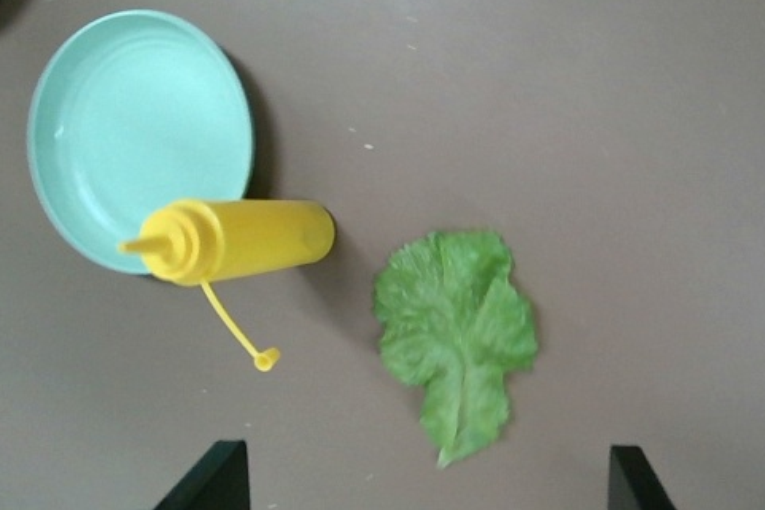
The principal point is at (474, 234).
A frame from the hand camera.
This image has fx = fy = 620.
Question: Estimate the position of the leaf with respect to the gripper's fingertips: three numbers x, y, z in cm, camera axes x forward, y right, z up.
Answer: (26.5, 0.0, -0.4)

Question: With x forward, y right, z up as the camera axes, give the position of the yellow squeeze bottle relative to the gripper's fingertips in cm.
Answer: (15.4, -13.1, 5.5)

